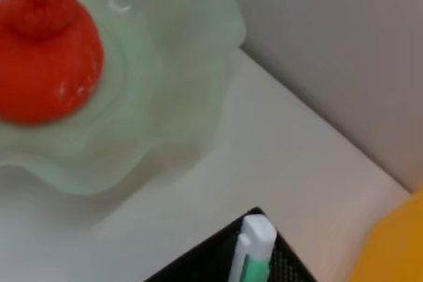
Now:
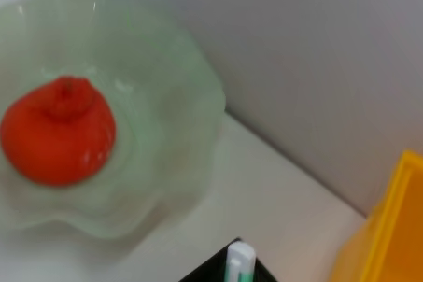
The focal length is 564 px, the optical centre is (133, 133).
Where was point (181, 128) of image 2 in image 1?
[185, 62]
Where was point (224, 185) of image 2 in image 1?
[233, 137]
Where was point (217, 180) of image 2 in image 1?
[224, 131]
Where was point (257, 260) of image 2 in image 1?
[282, 238]
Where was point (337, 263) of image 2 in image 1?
[368, 242]
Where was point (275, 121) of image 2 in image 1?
[304, 62]
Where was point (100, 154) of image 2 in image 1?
[80, 88]
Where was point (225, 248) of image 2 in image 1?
[239, 220]
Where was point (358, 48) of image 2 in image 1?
out of view
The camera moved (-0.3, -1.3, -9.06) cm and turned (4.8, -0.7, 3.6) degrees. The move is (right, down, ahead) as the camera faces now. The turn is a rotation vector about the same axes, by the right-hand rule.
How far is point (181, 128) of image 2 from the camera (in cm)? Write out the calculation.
Match in image 1: (185, 62)
Lens distortion: small
With the camera's turn undone = (185, 62) rotated by (-4.8, 0.7, -3.6) degrees = (188, 106)
Parallax in y = 106 - 128 = -22 px
Pixels from centre = 106 - 133 = -27 px
Depth = (focal length × move down - pixels from centre × move ahead) / parallax = (564 × (-1.3) - (-27) × (-9.06)) / (-22) = (-733.2 - 244.62) / (-22) = -977.82 / (-22) = 44.4 cm
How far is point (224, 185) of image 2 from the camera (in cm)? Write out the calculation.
Match in image 1: (233, 137)
Lens distortion: small
With the camera's turn undone = (233, 137) rotated by (-4.8, 0.7, -3.6) degrees = (242, 178)
Parallax in x = 242 - 224 = 18 px
Pixels from centre = 242 - 133 = 109 px
Depth = (focal length × move right - pixels from centre × move ahead) / parallax = (564 × (-0.3) - 109 × (-9.06)) / 18 = (-169.2 - (-987.54)) / 18 = 818.34 / 18 = 45.5 cm
